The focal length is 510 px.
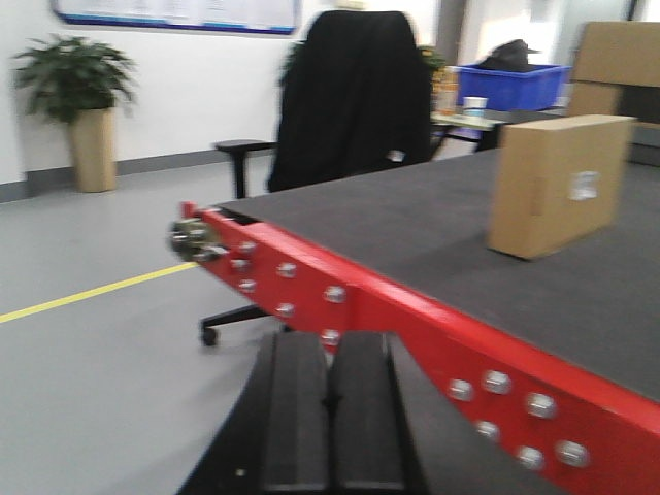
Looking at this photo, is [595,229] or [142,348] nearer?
[595,229]

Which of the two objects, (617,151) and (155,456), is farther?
(155,456)

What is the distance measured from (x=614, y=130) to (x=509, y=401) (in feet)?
1.339

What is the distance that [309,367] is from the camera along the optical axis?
9.8 cm

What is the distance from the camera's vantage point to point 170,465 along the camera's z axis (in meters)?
1.363

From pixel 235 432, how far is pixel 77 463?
5.191 feet

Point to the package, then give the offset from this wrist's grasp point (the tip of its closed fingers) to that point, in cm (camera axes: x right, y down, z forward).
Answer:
[557,185], offset (24.7, -8.2, 44.3)

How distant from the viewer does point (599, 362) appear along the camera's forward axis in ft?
1.285

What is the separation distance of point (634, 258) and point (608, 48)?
94.3 centimetres

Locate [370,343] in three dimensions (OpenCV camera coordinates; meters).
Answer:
(0.008, 0.024, 0.107)

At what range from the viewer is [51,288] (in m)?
2.252

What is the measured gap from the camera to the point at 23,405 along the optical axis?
1.573 m

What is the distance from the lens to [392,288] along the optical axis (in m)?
0.502

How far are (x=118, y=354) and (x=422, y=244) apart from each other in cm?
156.0

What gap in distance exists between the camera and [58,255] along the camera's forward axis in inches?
101.49

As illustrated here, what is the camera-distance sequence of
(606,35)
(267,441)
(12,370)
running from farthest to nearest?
1. (12,370)
2. (606,35)
3. (267,441)

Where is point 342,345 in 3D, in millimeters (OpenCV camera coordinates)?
(2, 24, 106)

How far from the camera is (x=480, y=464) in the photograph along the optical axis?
0.073m
